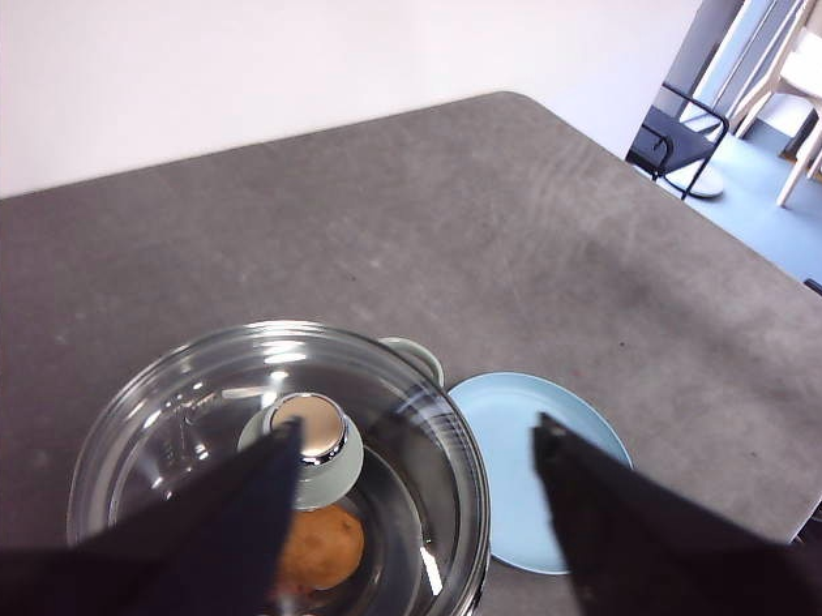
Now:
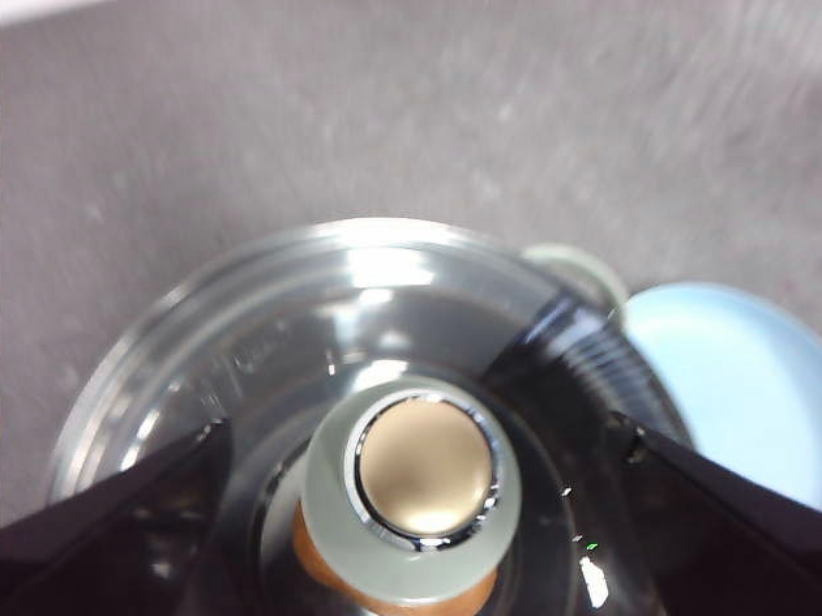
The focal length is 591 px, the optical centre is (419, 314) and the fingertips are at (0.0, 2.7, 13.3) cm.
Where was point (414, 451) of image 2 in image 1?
[301, 419]
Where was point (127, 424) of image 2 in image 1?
[121, 447]
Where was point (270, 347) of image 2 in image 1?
[208, 406]
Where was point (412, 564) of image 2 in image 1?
[307, 483]
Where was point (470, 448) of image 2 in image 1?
[331, 418]
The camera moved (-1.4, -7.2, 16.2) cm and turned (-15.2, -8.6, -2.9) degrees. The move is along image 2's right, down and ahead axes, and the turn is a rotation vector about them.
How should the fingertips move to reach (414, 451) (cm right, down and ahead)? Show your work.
In image 1: (301, 419)
Lens distortion: small
With the camera's turn undone = (301, 419) rotated by (15.2, 8.6, 2.9) degrees = (391, 257)
Parallax in y = 257 - 451 = -194 px
Pixels from centre = 257 - 314 = -57 px
Depth = (focal length * move down - pixels from centre * move ahead) / parallax = (591 * (-7.2) - (-57) * 16.2) / (-194) = (-4255.2 - (-923.4)) / (-194) = -3331.8 / (-194) = 17.2 cm
Right of the camera = (x - centre x) * depth / focal length = (414 - 419) * 17.2 / 591 = -0.1 cm
Down from the camera = (y - centre y) * depth / focal length = (451 - 314) * 17.2 / 591 = 4.0 cm
Offset = (right, down, depth) - fingertips = (-0.1, 4.0, 17.2) - (0.0, 2.7, 13.3) = (-0.1, 1.3, 3.9) cm
Between the fingers? no
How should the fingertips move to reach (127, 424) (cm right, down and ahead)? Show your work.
In image 1: (121, 447)
Lens distortion: small
With the camera's turn undone = (121, 447) rotated by (15.2, 8.6, 2.9) degrees = (228, 273)
Parallax in y = 273 - 424 = -151 px
Pixels from centre = 273 - 314 = -41 px
Depth = (focal length * move down - pixels from centre * move ahead) / parallax = (591 * (-7.2) - (-41) * 16.2) / (-151) = (-4255.2 - (-664.2)) / (-151) = -3591 / (-151) = 23.8 cm
Right of the camera = (x - centre x) * depth / focal length = (127 - 419) * 23.8 / 591 = -11.8 cm
Down from the camera = (y - centre y) * depth / focal length = (424 - 314) * 23.8 / 591 = 4.4 cm
Offset = (right, down, depth) - fingertips = (-11.8, 4.4, 23.8) - (0.0, 2.7, 13.3) = (-11.8, 1.7, 10.5) cm
Between the fingers? no
